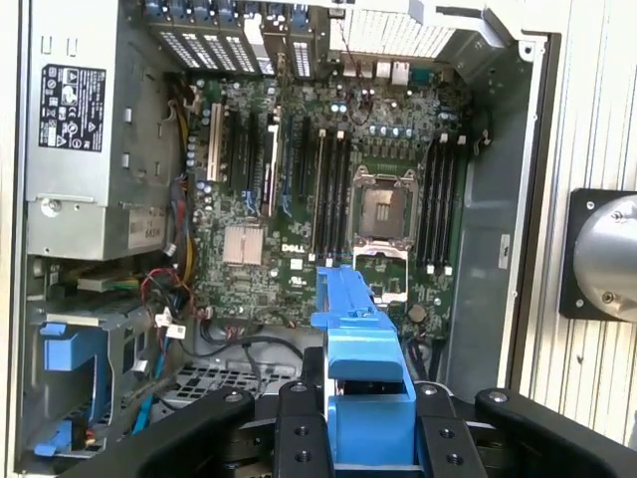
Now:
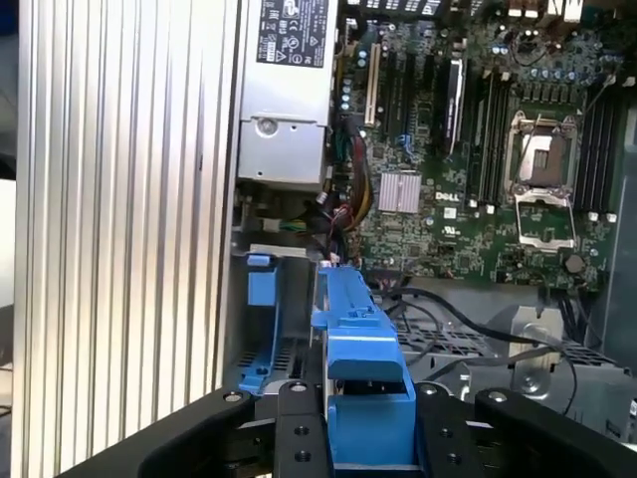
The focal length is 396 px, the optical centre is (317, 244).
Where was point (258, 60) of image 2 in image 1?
[40, 144]
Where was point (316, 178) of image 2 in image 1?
[99, 255]
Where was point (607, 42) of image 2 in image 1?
[445, 99]
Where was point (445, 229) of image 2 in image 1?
[292, 279]
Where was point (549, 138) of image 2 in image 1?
[390, 192]
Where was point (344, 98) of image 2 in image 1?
[189, 154]
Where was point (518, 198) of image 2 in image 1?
[357, 251]
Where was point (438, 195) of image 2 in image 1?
[284, 247]
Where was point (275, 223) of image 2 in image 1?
[98, 284]
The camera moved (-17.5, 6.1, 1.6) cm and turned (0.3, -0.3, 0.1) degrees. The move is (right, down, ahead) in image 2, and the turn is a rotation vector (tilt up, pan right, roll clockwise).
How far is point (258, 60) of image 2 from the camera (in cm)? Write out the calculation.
Same point in image 1: (40, 144)
Lens distortion: small
Without the rotation = (40, 144) rotated by (-0.3, 0.3, -0.1) degrees = (43, 147)
Parallax in x = 43 - 258 = -215 px
Pixels from centre = 43 - 317 = -274 px
Depth = (focal length * move right - pixels from centre * move ahead) / parallax = (396 * (-17.5) - (-274) * 1.6) / (-215) = (-6930 - (-438.4)) / (-215) = -6491.6 / (-215) = 30.2 cm
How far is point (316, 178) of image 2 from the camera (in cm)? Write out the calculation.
Same point in image 1: (99, 255)
Lens distortion: small
Without the rotation = (99, 255) rotated by (-0.3, 0.3, -0.1) degrees = (102, 257)
Parallax in x = 102 - 316 = -214 px
Pixels from centre = 102 - 317 = -215 px
Depth = (focal length * move right - pixels from centre * move ahead) / parallax = (396 * (-17.5) - (-215) * 1.6) / (-214) = (-6930 - (-344)) / (-214) = -6586 / (-214) = 30.8 cm
